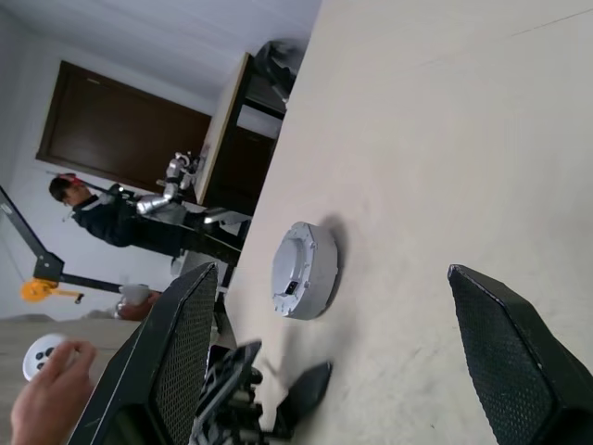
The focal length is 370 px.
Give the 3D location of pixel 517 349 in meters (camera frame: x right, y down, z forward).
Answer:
(0.044, 0.025, 0.070)

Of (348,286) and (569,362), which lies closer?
(569,362)

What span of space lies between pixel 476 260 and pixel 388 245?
0.08 metres

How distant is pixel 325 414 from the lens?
27.2cm

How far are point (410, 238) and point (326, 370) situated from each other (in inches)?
4.84

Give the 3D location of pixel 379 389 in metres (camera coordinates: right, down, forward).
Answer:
(0.055, 0.105, 0.228)

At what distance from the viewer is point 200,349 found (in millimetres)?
83

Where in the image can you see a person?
[103, 213]

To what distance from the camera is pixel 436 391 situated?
0.19m

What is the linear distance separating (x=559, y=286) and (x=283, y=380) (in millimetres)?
271

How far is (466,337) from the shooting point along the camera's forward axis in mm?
93

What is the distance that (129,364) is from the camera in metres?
0.06

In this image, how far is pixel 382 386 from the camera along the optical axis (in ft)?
0.74

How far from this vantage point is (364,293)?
0.28 m

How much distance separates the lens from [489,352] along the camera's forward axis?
0.264ft

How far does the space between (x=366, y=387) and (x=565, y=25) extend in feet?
0.76

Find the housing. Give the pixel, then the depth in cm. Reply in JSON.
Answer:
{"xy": [305, 269], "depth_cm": 32.5}

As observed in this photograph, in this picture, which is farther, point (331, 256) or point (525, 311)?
point (331, 256)

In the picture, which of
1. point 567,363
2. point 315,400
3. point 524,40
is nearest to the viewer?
point 567,363
